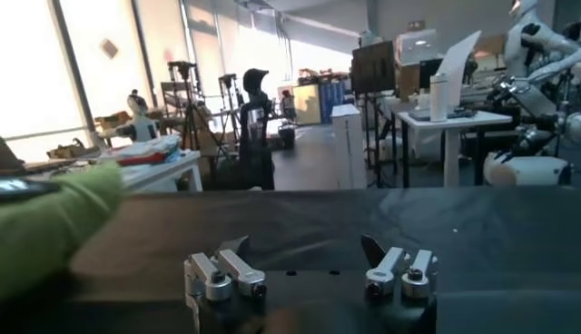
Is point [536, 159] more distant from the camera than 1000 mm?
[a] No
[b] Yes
b
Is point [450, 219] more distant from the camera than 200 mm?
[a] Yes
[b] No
a
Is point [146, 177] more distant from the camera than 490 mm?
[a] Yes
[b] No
a
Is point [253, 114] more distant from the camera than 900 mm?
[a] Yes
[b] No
a
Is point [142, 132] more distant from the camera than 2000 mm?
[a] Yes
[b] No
a
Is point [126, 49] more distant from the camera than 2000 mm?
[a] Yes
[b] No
a
